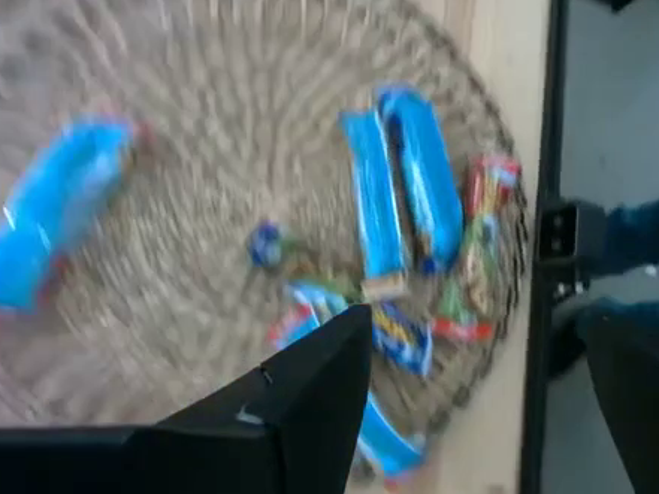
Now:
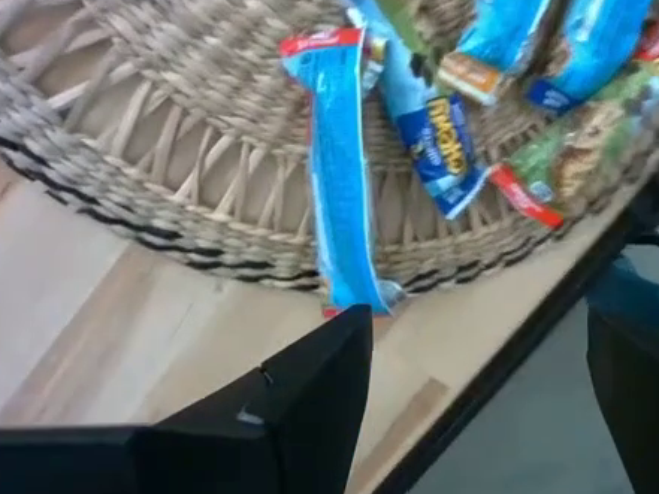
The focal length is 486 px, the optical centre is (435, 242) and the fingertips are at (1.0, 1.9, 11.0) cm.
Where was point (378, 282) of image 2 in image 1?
[407, 440]
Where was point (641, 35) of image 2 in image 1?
[462, 198]
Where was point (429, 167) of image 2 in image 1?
[392, 350]
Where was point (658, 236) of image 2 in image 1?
[561, 294]
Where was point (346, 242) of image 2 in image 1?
[371, 427]
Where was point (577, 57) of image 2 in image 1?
[435, 234]
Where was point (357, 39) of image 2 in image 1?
[309, 308]
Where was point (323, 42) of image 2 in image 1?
[291, 321]
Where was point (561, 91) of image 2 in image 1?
[440, 257]
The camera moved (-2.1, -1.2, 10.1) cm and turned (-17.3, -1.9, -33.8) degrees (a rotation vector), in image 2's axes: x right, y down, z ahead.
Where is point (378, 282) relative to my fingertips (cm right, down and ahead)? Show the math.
Match in image 1: (407, 440)
Lens distortion: small
Without the rotation = (407, 440) rotated by (17.3, 1.9, 33.8) degrees = (366, 250)
Disparity in y = 250 − 282 = -32 px
Pixels from centre = 250 − 242 = 8 px
Depth = (focal length × move down − pixels from centre × move ahead) / disparity = (486 × (-1.2) − 8 × 10.1) / (-32) = (-583.2 − 80.8) / (-32) = -664 / (-32) = 20.8 cm
Right of the camera = (x − centre x) × depth / focal length = (378 − 435) × 20.8 / 486 = -2.4 cm
Down from the camera = (y − centre y) × depth / focal length = (282 − 242) × 20.8 / 486 = 1.7 cm
Offset = (right, down, depth) − fingertips = (-2.4, 1.7, 20.8) − (1.0, 1.9, 11.0) = (-3.4, -0.2, 9.8) cm
Between the fingers? no
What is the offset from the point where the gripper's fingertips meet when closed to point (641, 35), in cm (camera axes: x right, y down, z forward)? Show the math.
Match in image 1: (462, 198)
Lens distortion: small
Without the rotation = (462, 198) rotated by (17.3, 1.9, 33.8) degrees = (545, 80)
Disparity in x = 545 − 641 = -96 px
Pixels from centre = 545 − 435 = 110 px
Depth = (focal length × move right − pixels from centre × move ahead) / disparity = (486 × (-2.1) − 110 × 10.1) / (-96) = (-1020.6 − 1111) / (-96) = -2131.6 / (-96) = 22.2 cm
Right of the camera ≈ 9.5 cm
Down from the camera ≈ -9.6 cm
Offset = (right, down, depth) − fingertips = (9.5, -9.6, 22.2) − (1.0, 1.9, 11.0) = (8.5, -11.5, 11.2) cm
Between the fingers? no
